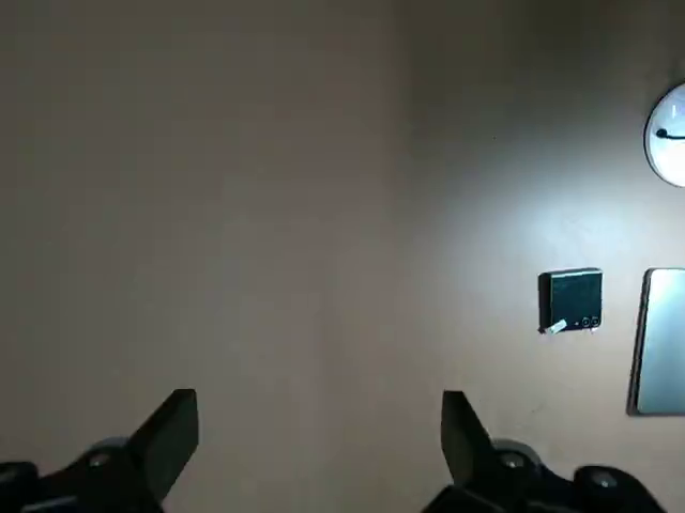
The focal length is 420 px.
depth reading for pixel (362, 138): 21.5 inches.
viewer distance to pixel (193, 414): 5.5 inches.
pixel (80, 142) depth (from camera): 21.3 inches.
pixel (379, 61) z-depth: 20.8 inches.
